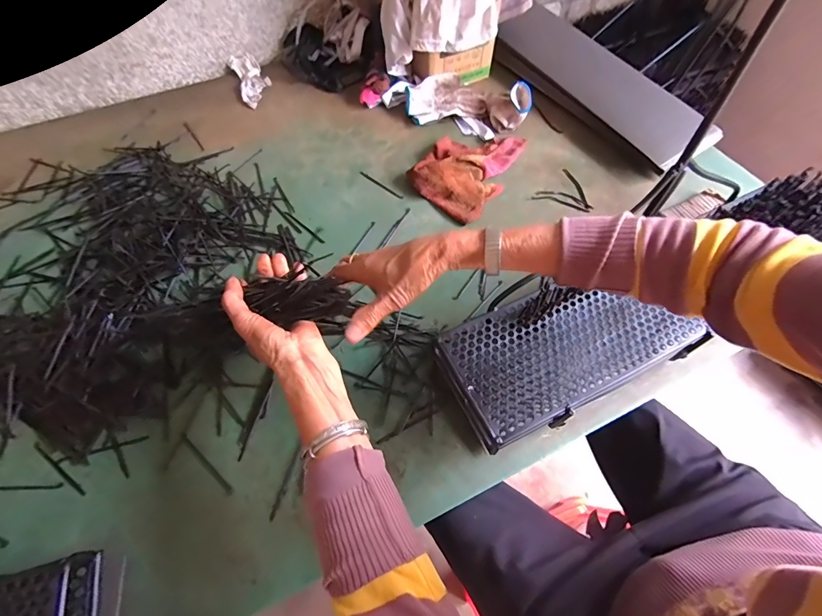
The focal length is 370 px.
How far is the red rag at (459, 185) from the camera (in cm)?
71.7
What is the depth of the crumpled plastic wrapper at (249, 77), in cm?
86.7
